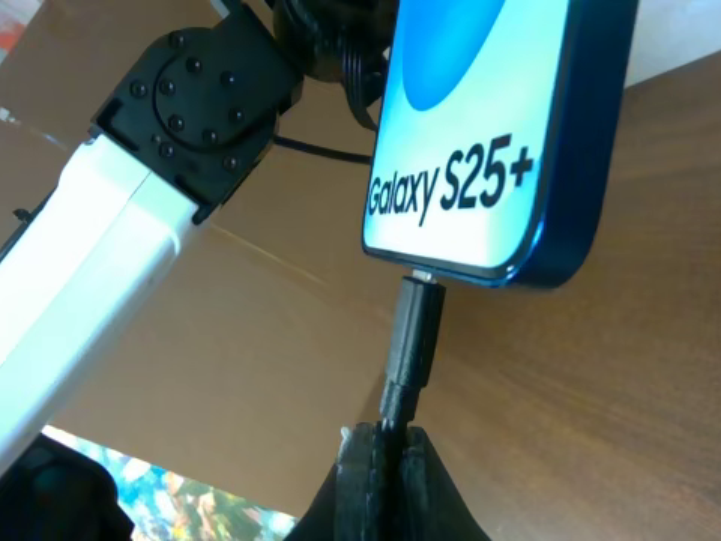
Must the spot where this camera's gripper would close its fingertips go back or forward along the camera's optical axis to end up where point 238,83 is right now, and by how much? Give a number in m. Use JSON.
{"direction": "forward", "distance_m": 0.111}

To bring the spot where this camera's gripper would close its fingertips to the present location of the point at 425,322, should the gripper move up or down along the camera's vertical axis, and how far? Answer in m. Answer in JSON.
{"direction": "up", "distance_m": 0.025}

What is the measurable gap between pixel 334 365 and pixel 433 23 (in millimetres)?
826

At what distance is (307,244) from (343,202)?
9.8 centimetres

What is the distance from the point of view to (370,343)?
35.57 inches

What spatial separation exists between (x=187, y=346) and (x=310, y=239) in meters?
0.269

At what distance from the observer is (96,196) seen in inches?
8.62

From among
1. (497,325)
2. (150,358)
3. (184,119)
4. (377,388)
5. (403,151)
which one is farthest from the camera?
(377,388)

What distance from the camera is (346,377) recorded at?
2.944ft

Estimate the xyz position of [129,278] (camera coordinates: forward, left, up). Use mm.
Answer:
(228, 104, -4)

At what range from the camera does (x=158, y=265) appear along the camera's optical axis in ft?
0.756

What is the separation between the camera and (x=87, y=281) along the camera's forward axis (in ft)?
0.740

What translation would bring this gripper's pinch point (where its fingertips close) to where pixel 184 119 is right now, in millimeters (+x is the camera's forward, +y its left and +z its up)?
(112, 80, 97)

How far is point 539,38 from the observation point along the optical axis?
62mm

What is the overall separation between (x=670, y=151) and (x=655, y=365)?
24.3 centimetres

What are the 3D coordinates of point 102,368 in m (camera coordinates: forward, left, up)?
(0.803, 0.406, -0.156)

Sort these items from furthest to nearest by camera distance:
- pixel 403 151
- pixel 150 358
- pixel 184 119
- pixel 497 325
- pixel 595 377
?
pixel 150 358 > pixel 497 325 > pixel 595 377 > pixel 184 119 > pixel 403 151

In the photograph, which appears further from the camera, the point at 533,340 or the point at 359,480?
the point at 533,340

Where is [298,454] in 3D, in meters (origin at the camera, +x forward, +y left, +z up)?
(0.883, 0.110, -0.329)

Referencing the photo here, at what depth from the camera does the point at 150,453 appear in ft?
2.702

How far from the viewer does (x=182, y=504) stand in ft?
6.070

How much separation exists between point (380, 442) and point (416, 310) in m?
0.023

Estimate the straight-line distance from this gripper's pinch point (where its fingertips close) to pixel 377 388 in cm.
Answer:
80.8

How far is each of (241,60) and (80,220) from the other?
0.098 metres

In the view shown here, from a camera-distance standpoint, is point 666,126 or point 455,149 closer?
point 455,149

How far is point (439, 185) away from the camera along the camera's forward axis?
82mm

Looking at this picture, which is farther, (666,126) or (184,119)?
(666,126)
